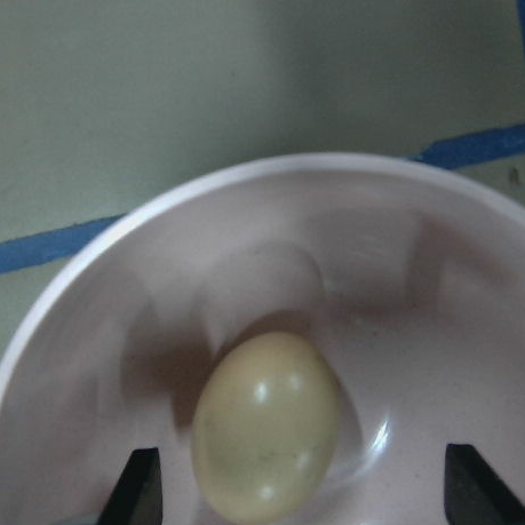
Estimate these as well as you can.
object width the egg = 1.7 inches
